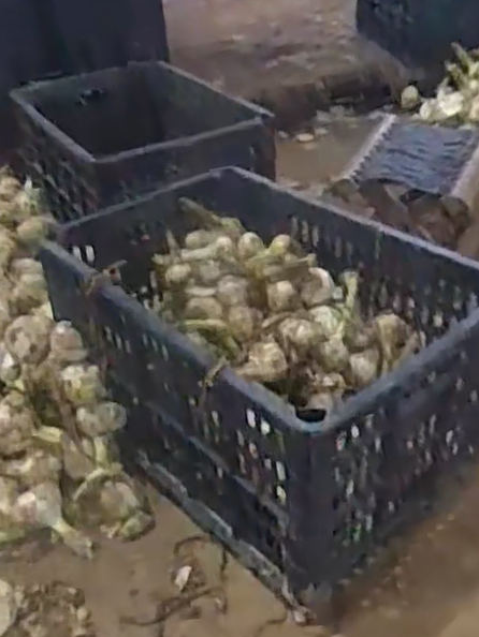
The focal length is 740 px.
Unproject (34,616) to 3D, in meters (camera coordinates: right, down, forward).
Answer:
(-0.189, 0.276, 0.680)

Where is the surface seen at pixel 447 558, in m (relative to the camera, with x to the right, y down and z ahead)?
(0.203, 0.234, 0.724)

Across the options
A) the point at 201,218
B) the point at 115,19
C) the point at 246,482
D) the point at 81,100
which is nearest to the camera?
the point at 246,482

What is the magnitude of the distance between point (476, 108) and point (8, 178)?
953 mm

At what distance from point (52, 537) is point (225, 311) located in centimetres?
29.2

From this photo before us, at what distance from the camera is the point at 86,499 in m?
0.789

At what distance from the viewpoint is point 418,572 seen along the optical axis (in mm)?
712

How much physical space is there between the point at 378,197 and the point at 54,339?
54.8 cm

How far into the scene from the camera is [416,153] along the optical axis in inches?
42.97

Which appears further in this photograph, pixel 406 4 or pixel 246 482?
pixel 406 4

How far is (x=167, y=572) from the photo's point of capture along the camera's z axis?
2.369 ft

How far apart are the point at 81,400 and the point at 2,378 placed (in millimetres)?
96

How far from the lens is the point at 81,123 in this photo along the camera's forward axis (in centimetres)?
140.6

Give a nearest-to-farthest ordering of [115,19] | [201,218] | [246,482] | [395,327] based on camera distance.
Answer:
[246,482] → [395,327] → [201,218] → [115,19]

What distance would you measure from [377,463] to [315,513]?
2.80 inches

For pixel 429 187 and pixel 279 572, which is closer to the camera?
pixel 279 572

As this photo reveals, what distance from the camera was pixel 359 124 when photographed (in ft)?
5.409

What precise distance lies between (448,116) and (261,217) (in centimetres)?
70.6

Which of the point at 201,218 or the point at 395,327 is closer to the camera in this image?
the point at 395,327

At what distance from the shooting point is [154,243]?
3.091ft

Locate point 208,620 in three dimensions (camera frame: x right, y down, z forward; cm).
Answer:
(-2.8, 27.9, 68.2)

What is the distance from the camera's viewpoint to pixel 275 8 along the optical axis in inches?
81.74

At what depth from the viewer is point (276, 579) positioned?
0.700 meters
